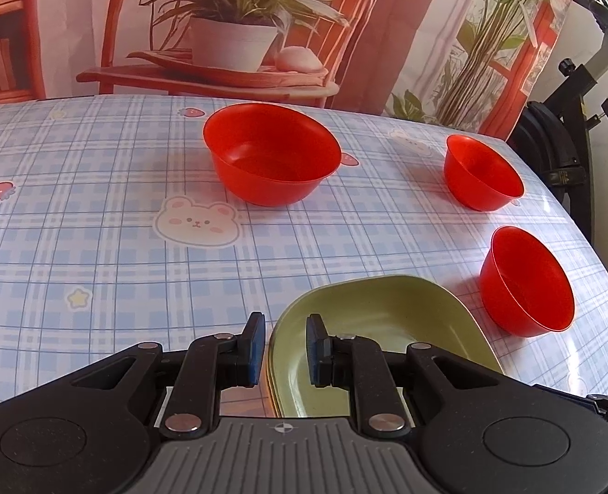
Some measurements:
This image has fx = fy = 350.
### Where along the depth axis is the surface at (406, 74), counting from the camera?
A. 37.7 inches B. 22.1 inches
B

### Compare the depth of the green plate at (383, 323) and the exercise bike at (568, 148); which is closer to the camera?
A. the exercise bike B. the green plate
B

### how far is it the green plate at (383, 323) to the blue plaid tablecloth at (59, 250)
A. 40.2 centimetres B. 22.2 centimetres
B

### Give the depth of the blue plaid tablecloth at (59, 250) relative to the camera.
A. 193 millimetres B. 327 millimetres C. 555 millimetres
A

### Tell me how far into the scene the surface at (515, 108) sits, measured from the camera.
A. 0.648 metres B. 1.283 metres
A

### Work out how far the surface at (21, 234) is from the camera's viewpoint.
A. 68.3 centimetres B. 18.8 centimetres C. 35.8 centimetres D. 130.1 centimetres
B

